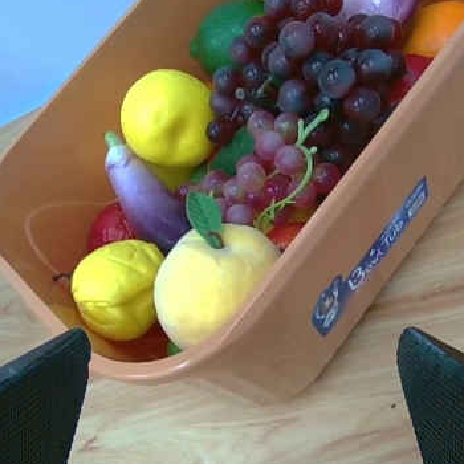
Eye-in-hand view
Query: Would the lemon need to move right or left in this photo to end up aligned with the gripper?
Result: right
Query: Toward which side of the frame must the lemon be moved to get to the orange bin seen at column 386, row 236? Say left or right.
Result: right
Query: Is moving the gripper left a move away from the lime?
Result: nope
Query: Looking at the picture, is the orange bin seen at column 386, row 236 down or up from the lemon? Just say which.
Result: down
